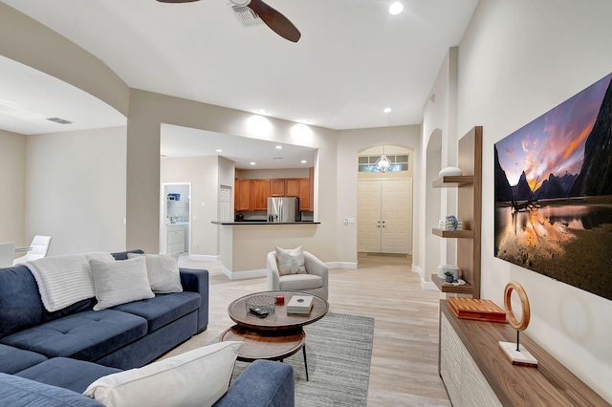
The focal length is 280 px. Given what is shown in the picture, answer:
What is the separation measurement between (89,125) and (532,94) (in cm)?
542

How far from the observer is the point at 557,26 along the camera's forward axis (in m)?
1.29

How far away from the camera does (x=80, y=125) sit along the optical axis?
14.3ft

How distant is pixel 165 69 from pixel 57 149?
2878 mm

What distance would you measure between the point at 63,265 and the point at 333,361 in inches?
94.1

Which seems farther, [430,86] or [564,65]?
[430,86]

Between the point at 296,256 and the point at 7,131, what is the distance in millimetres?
5347

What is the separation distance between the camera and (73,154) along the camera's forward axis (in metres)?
4.66

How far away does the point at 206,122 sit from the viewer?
15.1ft

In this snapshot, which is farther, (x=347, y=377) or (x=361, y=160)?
(x=361, y=160)

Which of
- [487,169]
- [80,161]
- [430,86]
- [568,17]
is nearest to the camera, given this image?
[568,17]

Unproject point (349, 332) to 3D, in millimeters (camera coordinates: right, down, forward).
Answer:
(466, 1378, 2973)

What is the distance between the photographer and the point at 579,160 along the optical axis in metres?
1.10

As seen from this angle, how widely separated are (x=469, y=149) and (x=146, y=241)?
422 cm

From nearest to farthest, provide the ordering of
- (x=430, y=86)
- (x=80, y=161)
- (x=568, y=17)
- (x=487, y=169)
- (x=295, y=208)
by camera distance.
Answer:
(x=568, y=17) → (x=487, y=169) → (x=430, y=86) → (x=80, y=161) → (x=295, y=208)

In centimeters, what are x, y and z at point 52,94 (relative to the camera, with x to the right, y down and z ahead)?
(-289, -125, 316)

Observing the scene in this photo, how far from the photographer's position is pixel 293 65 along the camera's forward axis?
3408 mm

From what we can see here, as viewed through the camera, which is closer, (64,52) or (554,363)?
(554,363)

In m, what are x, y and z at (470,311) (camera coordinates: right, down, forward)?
(1.03, 0.68, 1.74)

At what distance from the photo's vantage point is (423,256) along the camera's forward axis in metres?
4.96

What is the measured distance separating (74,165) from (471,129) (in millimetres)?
5784

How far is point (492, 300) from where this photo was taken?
6.56ft

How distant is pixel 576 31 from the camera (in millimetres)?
1159
